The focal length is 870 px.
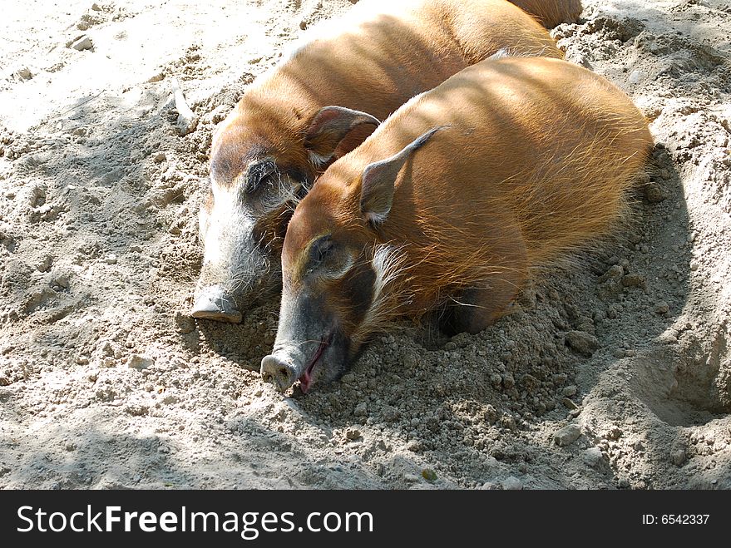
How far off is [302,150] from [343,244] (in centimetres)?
89

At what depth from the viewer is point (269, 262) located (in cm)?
446

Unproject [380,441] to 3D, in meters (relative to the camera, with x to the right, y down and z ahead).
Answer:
(0.06, 0.68, 3.50)

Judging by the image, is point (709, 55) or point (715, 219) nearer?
point (715, 219)

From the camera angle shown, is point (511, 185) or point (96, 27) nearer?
point (511, 185)

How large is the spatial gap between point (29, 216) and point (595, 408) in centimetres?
309

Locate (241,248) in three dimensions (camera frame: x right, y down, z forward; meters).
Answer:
(-0.63, -0.13, 4.42)

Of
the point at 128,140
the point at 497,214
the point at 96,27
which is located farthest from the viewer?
the point at 96,27

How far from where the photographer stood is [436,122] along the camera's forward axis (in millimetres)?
4301

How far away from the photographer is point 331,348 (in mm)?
3898

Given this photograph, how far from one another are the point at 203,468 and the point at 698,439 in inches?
77.0

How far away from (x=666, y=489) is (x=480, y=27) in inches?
123

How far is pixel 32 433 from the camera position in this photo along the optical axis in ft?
11.2

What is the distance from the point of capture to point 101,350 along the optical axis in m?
3.93

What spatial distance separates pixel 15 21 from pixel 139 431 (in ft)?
14.7

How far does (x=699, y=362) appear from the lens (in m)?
3.82

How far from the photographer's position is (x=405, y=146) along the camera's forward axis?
4.13 meters

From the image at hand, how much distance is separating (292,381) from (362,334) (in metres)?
0.46

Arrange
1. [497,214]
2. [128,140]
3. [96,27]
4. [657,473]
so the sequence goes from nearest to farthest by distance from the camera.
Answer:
[657,473] → [497,214] → [128,140] → [96,27]

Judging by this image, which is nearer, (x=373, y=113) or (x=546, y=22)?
(x=373, y=113)

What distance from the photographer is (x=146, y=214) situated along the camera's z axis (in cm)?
480

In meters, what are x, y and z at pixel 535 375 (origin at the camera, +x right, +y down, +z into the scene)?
(0.76, 0.45, 3.87)

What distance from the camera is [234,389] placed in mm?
3808
